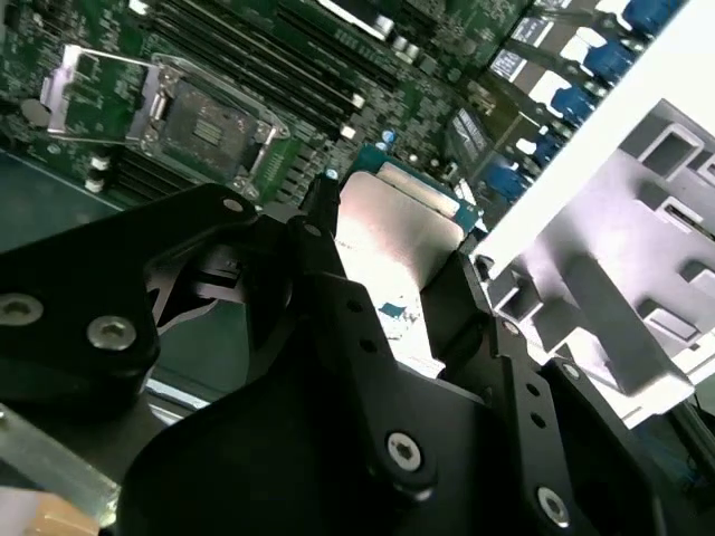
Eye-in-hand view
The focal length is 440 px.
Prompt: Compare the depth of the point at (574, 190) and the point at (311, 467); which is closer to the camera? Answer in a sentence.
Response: The closer one is the point at (311, 467).

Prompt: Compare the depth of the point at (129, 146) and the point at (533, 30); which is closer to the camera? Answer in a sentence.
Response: The closer one is the point at (533, 30).

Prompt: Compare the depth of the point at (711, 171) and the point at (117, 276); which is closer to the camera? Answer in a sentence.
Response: The closer one is the point at (117, 276).

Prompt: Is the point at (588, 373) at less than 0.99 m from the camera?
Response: yes

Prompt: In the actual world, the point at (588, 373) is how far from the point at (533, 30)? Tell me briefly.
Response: Roughly 0.333 m.

